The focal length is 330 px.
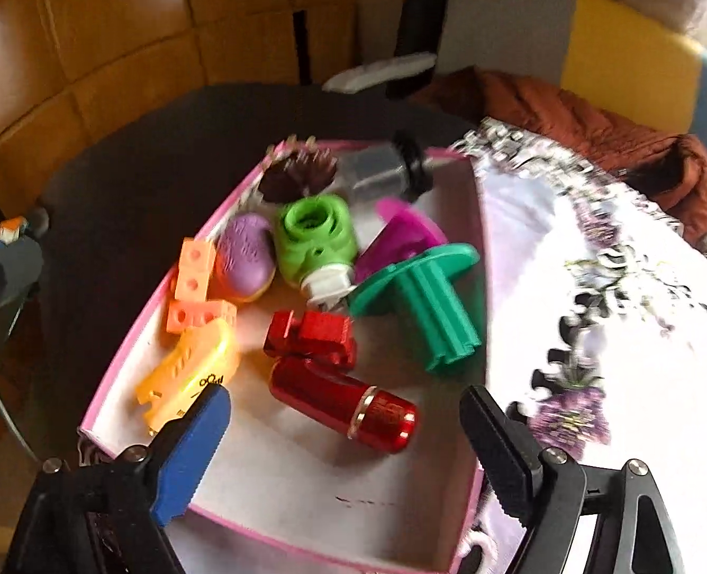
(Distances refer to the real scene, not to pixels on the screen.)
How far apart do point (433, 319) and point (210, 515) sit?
0.130m

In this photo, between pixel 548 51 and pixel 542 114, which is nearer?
pixel 542 114

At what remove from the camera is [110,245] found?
0.256 m

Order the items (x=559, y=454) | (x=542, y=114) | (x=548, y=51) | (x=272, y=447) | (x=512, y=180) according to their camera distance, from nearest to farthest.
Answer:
(x=559, y=454)
(x=272, y=447)
(x=512, y=180)
(x=542, y=114)
(x=548, y=51)

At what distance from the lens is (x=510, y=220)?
9.70 inches

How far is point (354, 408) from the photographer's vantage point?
0.424 feet

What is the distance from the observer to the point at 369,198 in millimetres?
242

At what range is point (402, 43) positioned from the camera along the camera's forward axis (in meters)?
0.856

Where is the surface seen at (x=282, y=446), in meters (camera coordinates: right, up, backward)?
(-0.034, -0.077, -0.142)

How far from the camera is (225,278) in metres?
0.186

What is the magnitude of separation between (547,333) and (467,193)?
126 mm

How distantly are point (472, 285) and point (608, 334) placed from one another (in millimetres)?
116

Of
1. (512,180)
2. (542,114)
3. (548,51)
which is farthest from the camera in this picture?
(548,51)

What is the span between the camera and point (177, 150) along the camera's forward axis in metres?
0.374

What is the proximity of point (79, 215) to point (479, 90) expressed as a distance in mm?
766

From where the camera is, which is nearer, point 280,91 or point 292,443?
point 292,443

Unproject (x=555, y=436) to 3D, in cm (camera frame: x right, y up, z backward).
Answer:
(11.0, -8.0, -13.8)

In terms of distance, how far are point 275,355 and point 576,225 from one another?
0.927 feet

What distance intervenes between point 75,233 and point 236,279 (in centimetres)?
28.5

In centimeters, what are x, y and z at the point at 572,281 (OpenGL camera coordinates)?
(17.1, 0.6, -21.2)

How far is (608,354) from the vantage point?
0.164 m

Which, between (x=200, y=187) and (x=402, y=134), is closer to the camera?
(x=402, y=134)

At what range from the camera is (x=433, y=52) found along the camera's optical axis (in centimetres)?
79.4
